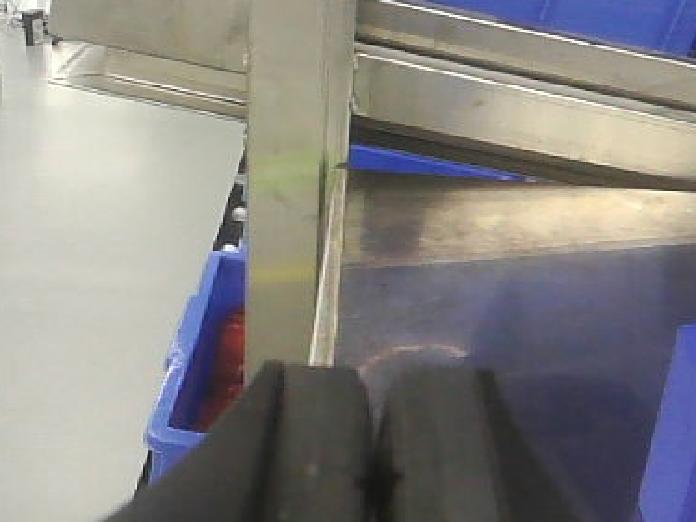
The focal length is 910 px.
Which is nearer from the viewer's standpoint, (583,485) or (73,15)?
(583,485)

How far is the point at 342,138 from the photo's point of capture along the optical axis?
1.834 ft

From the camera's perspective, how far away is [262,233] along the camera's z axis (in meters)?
0.583

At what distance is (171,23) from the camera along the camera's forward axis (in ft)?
1.866

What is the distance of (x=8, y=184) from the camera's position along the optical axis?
7.777 feet

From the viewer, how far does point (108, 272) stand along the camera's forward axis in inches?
77.83

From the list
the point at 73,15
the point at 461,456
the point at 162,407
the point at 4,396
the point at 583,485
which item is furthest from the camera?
the point at 4,396

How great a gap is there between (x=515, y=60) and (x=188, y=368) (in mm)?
463

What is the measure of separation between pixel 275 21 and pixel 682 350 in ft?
1.074

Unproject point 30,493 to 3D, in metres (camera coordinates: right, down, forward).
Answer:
(-0.465, 0.338, 1.369)

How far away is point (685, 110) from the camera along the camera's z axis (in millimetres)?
607

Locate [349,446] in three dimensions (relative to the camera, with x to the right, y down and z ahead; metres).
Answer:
(0.000, 0.020, 0.099)

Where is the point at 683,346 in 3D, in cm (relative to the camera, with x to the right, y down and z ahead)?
(10.1, 2.6, 27.9)

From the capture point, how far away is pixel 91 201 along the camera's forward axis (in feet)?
7.547

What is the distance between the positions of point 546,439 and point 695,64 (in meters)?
0.365

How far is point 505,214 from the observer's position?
520 mm

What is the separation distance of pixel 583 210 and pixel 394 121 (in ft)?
0.419

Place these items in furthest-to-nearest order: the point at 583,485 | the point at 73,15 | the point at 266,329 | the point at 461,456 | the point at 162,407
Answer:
1. the point at 162,407
2. the point at 266,329
3. the point at 73,15
4. the point at 583,485
5. the point at 461,456

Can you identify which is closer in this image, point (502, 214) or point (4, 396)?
point (502, 214)

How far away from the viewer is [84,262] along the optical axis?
2.006 m

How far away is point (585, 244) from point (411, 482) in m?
0.422

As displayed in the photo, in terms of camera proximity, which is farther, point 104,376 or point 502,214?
point 104,376

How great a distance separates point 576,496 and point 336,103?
30.7 centimetres
